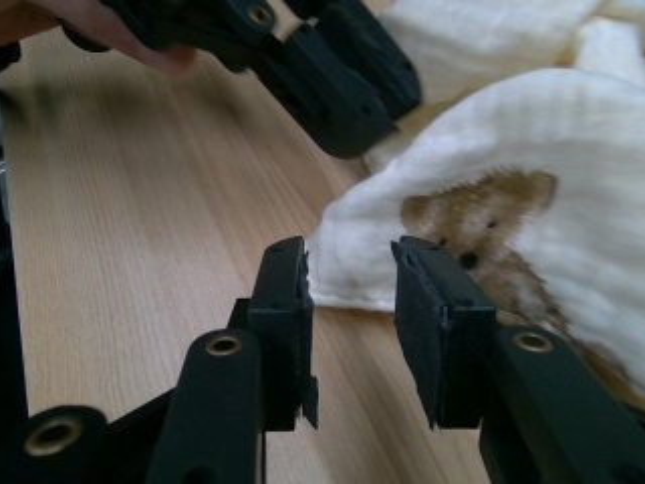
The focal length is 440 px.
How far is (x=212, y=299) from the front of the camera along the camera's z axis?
15.1 centimetres

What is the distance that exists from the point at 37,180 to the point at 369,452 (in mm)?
186

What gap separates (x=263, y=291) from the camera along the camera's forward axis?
7.5cm

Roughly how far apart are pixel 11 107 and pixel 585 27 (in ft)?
0.87

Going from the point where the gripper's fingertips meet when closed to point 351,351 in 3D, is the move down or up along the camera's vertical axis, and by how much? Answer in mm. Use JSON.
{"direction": "down", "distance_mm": 27}

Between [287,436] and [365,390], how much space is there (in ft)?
0.09

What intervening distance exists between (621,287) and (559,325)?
0.02 metres

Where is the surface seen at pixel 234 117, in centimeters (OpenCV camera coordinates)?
(-3.9, -5.5, 19.5)

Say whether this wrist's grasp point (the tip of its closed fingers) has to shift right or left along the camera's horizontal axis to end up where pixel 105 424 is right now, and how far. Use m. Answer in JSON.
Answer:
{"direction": "left", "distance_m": 0.034}

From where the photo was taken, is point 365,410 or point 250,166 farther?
point 250,166

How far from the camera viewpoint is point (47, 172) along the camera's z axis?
0.20m

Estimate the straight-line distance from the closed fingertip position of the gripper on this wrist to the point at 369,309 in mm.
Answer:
29

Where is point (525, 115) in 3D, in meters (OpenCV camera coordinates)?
(0.048, -0.030, 0.104)

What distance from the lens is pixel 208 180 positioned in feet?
0.59

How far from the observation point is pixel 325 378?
13.0 cm

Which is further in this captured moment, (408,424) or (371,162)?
(371,162)

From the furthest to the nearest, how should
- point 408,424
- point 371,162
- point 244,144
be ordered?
point 244,144, point 371,162, point 408,424

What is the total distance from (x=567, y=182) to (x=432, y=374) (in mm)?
58

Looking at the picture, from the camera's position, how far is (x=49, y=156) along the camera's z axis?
0.20 meters

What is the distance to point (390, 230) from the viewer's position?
12.6cm

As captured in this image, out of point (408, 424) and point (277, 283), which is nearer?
point (277, 283)

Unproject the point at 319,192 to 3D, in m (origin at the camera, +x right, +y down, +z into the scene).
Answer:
(-0.001, -0.019, 0.165)

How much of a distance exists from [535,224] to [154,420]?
0.09 meters

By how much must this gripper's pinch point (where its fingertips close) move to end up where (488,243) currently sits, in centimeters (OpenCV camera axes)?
(3.7, -0.6, 0.3)

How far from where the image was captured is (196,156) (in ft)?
0.61

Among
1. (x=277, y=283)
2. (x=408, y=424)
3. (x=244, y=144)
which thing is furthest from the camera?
(x=244, y=144)

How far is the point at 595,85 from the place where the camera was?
0.10 m
